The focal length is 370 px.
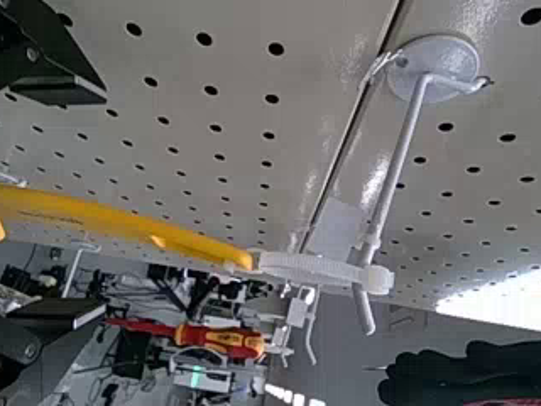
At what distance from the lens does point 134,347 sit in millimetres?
3375

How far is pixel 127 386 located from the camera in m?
3.26

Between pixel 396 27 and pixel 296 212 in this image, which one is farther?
pixel 296 212

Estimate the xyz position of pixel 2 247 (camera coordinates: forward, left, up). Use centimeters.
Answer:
(199.4, 148.3, -24.8)

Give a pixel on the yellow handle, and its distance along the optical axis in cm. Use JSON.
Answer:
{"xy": [102, 224], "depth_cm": 11.0}

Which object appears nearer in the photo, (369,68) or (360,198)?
(369,68)

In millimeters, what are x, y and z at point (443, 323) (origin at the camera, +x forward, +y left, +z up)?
(2724, -1290, -903)

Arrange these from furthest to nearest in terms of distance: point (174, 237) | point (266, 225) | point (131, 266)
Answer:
1. point (131, 266)
2. point (266, 225)
3. point (174, 237)

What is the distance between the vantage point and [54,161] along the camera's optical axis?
262mm

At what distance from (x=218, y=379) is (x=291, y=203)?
12.298 ft

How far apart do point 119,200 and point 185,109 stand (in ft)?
0.52

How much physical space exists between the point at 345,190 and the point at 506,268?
181 millimetres

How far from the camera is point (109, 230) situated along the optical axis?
0.379 feet

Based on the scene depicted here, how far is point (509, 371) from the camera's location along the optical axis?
0.733 feet

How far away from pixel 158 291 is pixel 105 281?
36.5 centimetres

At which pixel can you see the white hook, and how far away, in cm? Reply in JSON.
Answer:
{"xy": [394, 159], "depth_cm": 12.4}

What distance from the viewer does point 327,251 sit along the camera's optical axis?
0.367ft

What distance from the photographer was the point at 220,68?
15.9cm

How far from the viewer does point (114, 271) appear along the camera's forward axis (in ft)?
8.16
